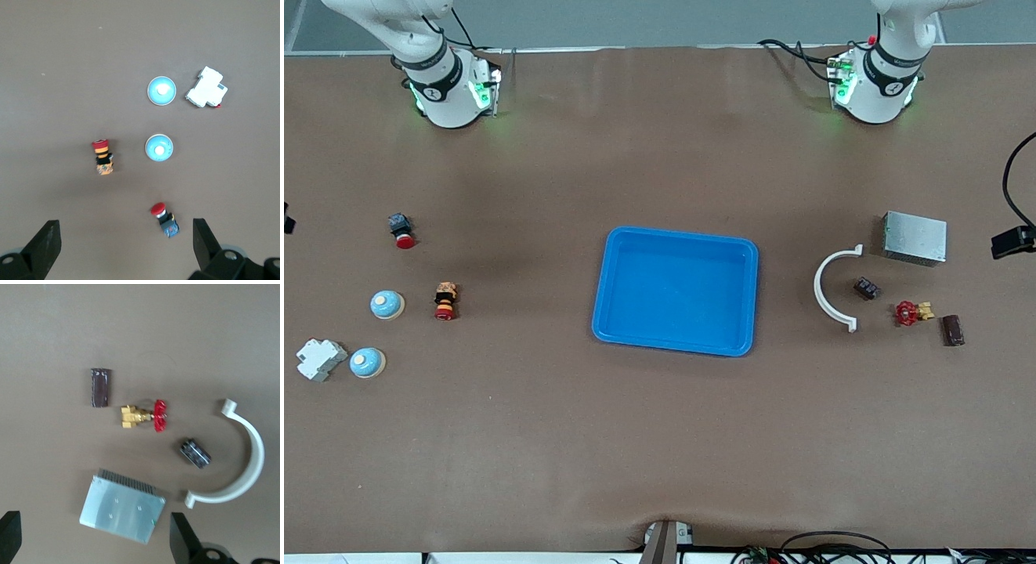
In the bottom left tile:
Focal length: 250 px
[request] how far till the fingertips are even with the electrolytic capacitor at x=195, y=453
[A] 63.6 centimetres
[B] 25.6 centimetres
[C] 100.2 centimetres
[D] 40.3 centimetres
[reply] B
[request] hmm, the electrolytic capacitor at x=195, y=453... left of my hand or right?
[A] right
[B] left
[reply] A
